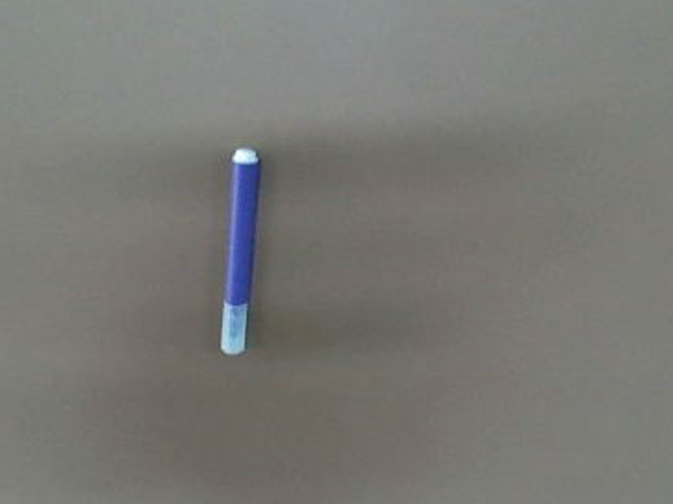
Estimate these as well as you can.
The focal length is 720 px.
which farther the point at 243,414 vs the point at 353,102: the point at 243,414
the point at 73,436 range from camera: 497 millimetres
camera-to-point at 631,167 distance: 446 millimetres
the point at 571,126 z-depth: 437 millimetres
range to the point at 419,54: 421 millimetres
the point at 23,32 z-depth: 409 millimetres
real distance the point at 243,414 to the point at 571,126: 281 millimetres
